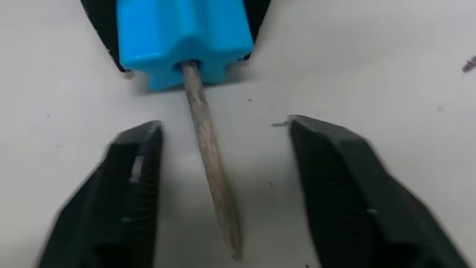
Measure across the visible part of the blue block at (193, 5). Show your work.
True size ≈ 3.1 cm
Endpoints: (117, 15), (241, 0)
Apparent size = √((241 - 117)² + (15 - 0)²) = 125 px
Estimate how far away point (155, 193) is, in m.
0.087
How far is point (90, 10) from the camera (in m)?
0.094
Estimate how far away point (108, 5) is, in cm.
9.2
